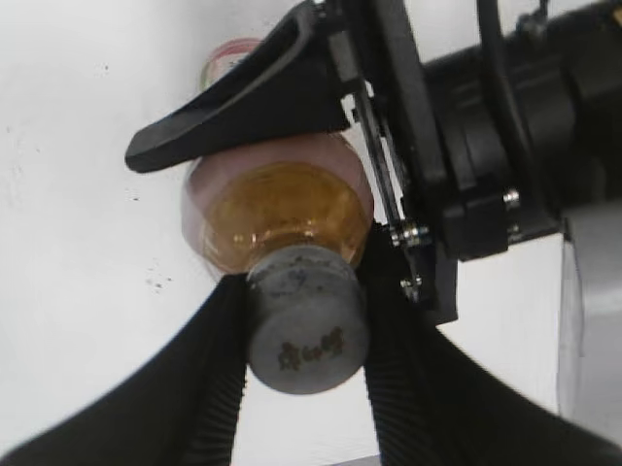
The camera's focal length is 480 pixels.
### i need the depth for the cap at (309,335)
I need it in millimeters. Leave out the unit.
102

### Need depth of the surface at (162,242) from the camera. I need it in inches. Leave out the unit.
13.2

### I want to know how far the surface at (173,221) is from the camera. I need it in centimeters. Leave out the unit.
33.0

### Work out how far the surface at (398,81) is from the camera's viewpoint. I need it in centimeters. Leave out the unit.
12.4

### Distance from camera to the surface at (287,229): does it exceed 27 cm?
No.

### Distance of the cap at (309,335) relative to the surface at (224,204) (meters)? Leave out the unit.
0.049

